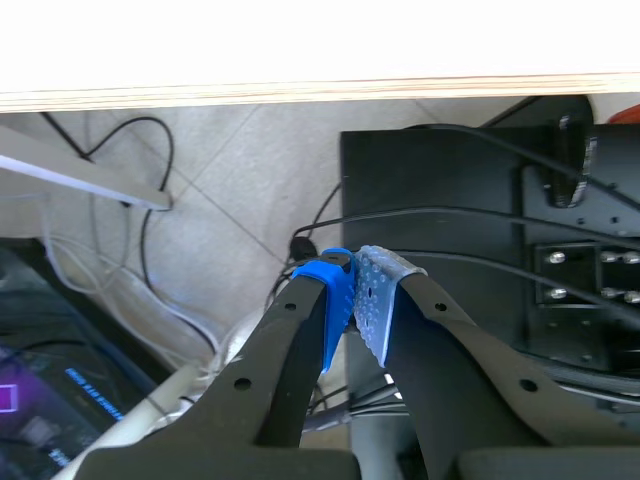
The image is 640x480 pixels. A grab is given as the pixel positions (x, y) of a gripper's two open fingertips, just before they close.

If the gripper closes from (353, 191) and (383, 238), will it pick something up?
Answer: Yes

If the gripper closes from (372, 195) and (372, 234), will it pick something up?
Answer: Yes

